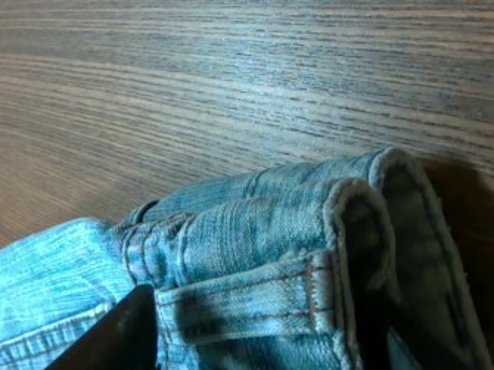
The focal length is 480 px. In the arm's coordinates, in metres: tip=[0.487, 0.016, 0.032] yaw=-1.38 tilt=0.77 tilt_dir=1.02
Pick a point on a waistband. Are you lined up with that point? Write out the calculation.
Waistband: pixel (286, 238)
Spot straight below the gripper: (265, 309)
Error right in the picture ~ 0.009 m
Error up in the picture ~ 0.017 m
Picture right, in the arm's axes = (cos(yaw), sin(yaw)) = (cos(-1.38), sin(-1.38)) = (0.190, -0.982)
Picture up, in the arm's axes = (-sin(yaw), cos(yaw)) = (0.982, 0.190)
Move = error right * picture right + error up * picture up = 0.009 * (0.190, -0.982) + 0.017 * (0.982, 0.190) = (0.018, -0.006) m
New position = tip + move = (0.487, 0.016) + (0.018, -0.006) = (0.505, 0.010) m
Length of the move = sqrt(0.018**2 + (-0.006)**2) = 0.019 m
Lined up (within 0.02 m)? 0.019 < 0.02, so yes
